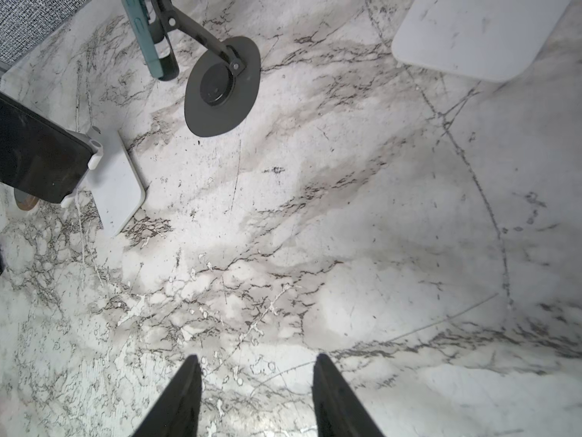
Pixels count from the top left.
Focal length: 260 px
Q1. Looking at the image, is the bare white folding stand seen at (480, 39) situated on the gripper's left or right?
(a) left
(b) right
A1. b

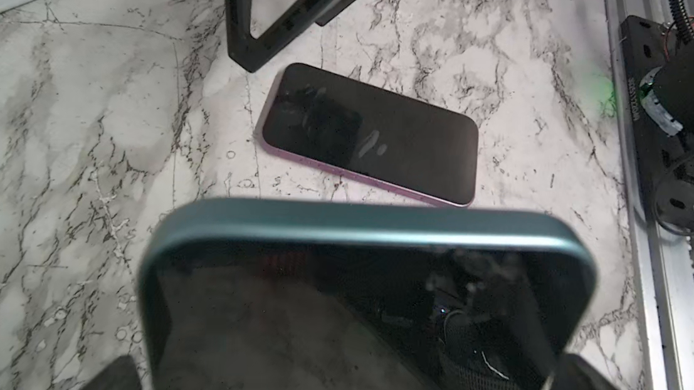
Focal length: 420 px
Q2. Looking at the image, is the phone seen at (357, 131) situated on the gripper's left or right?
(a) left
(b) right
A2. b

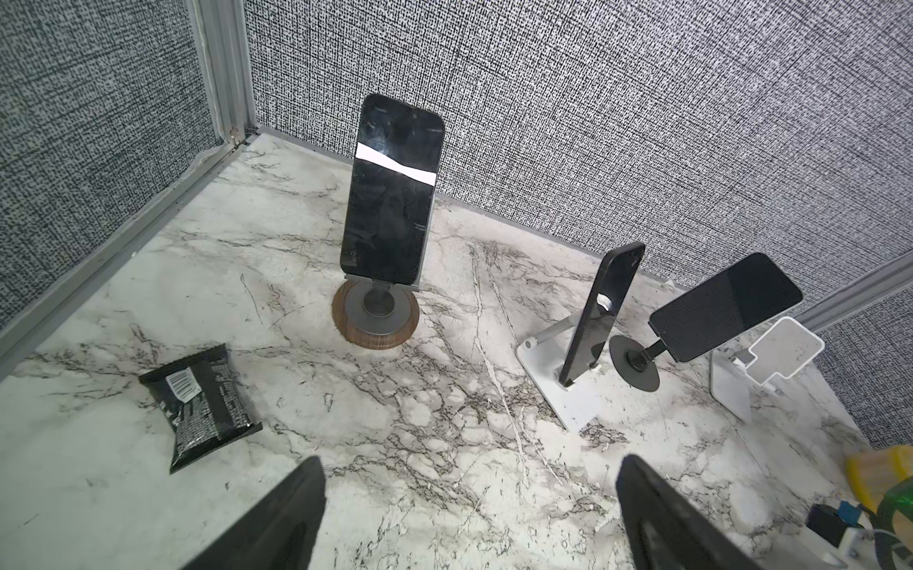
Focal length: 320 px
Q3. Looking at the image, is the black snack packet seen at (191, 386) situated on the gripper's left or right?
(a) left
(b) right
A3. a

